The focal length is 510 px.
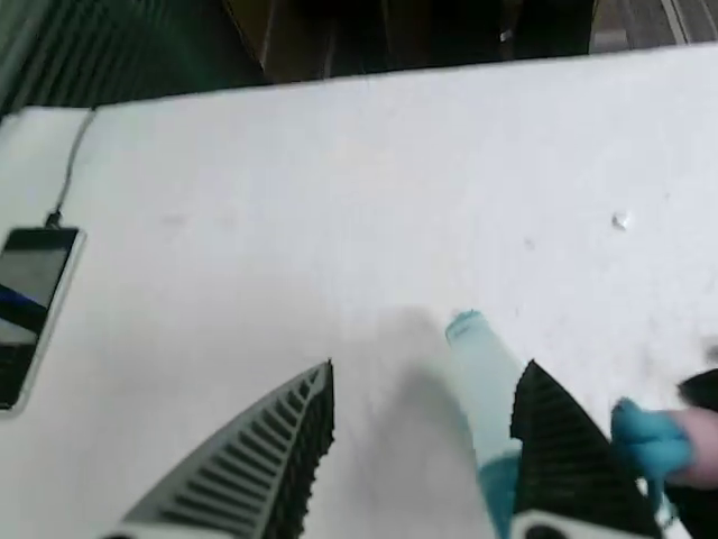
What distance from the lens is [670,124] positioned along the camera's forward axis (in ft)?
1.296

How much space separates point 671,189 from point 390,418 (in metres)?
0.263

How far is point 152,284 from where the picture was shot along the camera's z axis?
1.389 ft

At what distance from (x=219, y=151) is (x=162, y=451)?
26.4 cm

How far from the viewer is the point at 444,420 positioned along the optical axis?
0.335m

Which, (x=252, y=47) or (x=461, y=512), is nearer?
(x=461, y=512)

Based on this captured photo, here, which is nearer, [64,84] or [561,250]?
[561,250]

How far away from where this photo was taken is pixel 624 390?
0.323 m

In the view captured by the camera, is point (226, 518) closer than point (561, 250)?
Yes

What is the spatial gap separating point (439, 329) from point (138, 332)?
0.238 metres

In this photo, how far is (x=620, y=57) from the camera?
1.406 ft

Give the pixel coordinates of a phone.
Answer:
[33, 304]

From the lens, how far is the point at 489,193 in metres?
0.400

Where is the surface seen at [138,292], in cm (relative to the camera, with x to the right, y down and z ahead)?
(-18.2, 1.8, 42.2)

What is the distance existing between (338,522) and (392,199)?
24.0cm

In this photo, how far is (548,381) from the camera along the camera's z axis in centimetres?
12.0

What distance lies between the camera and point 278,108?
1.573 feet

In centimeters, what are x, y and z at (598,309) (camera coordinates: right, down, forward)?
(16.4, 2.6, 34.7)
